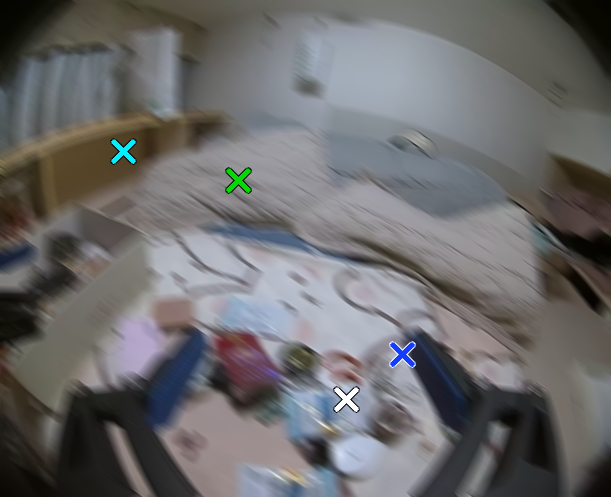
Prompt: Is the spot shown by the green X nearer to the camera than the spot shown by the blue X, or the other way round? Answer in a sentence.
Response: Of the spot shown by the blue X and the spot shown by the green X, the lower depth value goes to the spot shown by the blue X.

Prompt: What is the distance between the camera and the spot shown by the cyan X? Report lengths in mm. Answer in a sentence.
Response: The depth of the spot shown by the cyan X is 732 mm.

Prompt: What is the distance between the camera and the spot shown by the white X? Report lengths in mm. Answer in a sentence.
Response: Relative to the camera, the spot shown by the white X sits at a depth of 244 mm.

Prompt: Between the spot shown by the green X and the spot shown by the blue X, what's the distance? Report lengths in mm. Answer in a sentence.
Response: The direct distance between the spot shown by the green X and the spot shown by the blue X works out to 596 mm.

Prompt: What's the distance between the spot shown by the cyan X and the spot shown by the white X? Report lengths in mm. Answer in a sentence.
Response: The real-world distance between the spot shown by the cyan X and the spot shown by the white X is approximately 1203 mm.

